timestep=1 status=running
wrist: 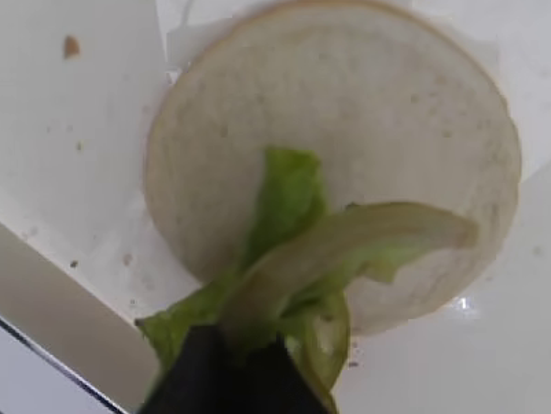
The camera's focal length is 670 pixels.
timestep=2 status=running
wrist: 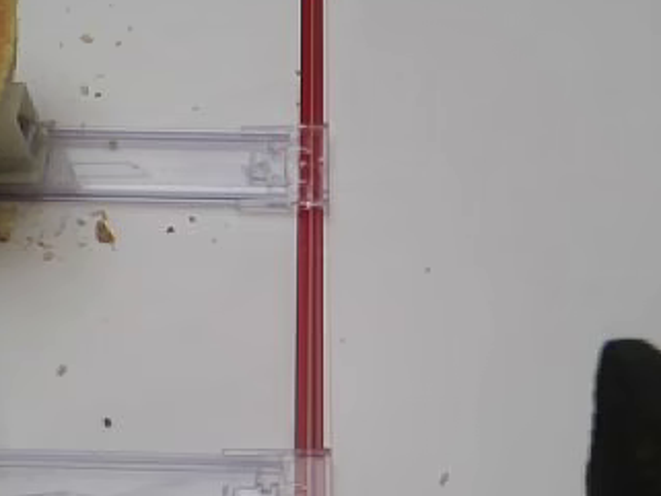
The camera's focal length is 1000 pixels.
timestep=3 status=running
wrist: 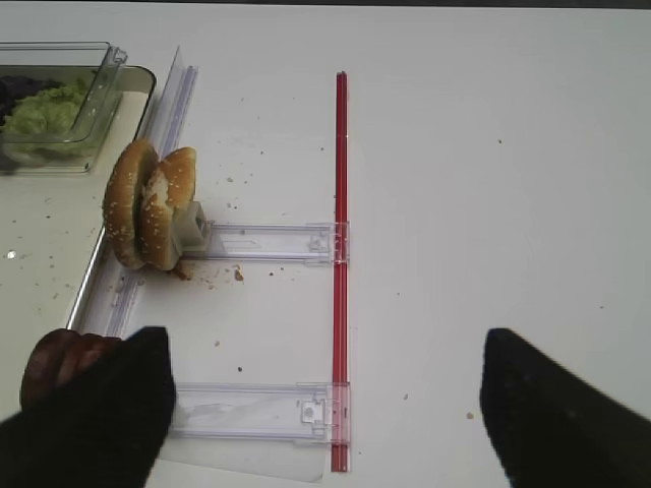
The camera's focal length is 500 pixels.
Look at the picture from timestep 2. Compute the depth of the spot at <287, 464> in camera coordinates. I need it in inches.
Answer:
13.6
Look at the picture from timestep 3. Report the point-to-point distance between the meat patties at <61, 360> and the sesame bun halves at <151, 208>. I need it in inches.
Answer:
4.2
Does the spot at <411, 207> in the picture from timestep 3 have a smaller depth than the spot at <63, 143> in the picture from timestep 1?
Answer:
no
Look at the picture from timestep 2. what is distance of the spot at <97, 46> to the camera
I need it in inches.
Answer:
17.1
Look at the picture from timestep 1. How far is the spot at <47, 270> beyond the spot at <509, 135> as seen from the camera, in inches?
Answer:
1.6
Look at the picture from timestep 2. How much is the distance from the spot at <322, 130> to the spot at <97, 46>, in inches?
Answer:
4.3
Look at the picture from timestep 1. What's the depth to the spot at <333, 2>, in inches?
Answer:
6.5
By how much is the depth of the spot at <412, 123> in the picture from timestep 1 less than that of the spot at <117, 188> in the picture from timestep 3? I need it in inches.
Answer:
6.3
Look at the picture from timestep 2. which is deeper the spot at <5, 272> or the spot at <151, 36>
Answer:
spot at <151, 36>
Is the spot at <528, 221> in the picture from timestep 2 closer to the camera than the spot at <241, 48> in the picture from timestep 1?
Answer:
no
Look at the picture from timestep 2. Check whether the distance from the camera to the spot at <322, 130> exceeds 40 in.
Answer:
no
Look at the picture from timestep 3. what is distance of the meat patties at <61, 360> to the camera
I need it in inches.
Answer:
10.8
